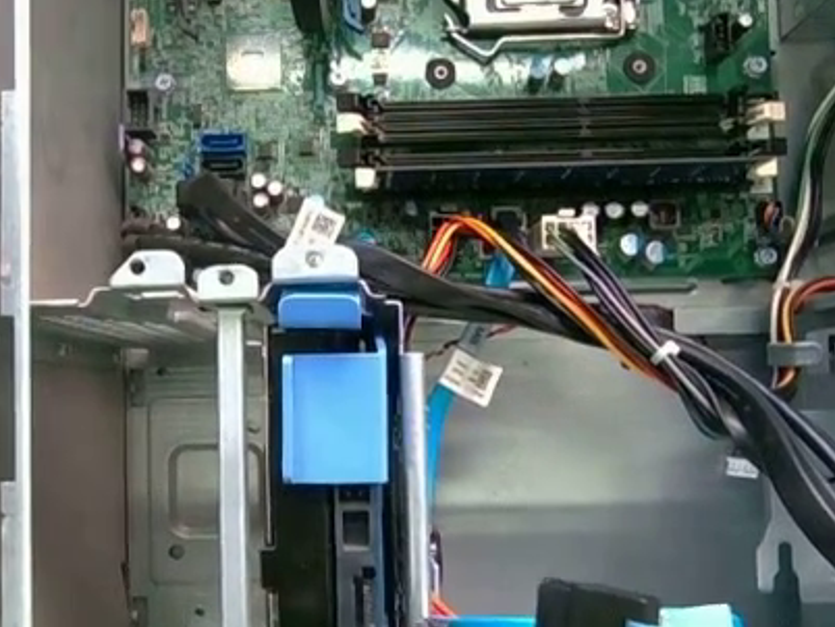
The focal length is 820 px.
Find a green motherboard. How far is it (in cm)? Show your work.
Pixel: (225, 63)
Edge pixels: (129, 63), (771, 63)
Size in the image = 771 - 129 = 642 px
Real size ≈ 24.2 cm
Depth = focal length * real size / size in the image = 820 * 24.2 / 642 = 30.9 cm
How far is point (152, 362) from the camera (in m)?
0.318
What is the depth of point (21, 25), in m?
0.161
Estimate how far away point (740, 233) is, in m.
0.304
